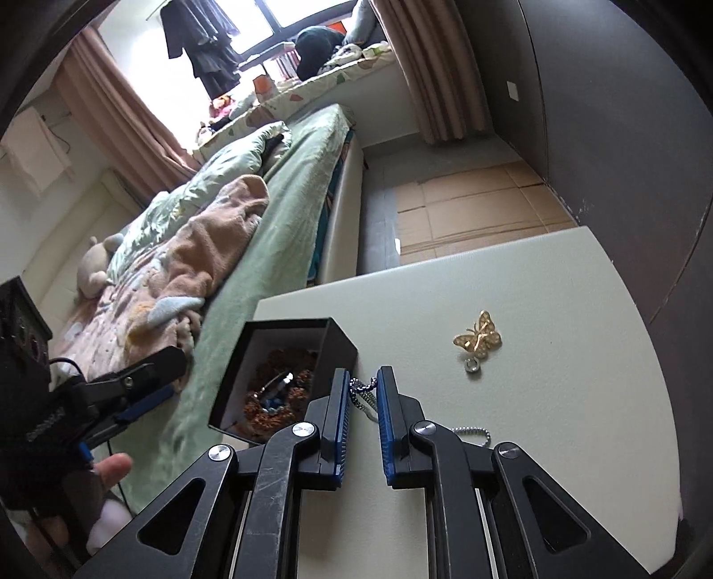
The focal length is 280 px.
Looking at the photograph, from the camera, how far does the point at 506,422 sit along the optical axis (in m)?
0.171

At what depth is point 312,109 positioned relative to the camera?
121.9 cm

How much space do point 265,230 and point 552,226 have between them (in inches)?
35.45

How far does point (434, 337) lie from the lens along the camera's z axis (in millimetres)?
239

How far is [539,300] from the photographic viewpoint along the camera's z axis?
0.211 meters

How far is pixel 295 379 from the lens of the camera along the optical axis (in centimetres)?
22.6

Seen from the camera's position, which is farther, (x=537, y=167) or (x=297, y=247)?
(x=537, y=167)

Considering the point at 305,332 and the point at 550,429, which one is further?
the point at 305,332

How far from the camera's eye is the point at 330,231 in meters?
0.730

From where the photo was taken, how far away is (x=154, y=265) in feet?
1.524

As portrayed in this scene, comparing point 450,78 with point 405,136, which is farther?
point 405,136

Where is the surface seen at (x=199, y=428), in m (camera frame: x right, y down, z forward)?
(-0.200, 0.152, 0.275)

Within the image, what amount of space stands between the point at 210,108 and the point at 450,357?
273.6 centimetres

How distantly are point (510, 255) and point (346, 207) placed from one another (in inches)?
27.64

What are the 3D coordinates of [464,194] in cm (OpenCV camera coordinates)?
(43.3, -47.0, 102.9)

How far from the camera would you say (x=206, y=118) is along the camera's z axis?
5.494 ft

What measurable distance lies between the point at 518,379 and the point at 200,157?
2122 millimetres

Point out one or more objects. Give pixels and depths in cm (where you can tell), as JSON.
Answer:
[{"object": "box", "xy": [341, 344], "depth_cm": 23.2}, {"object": "chain", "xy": [362, 388]}, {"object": "gold butterfly brooch", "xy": [478, 338], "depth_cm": 21.5}]
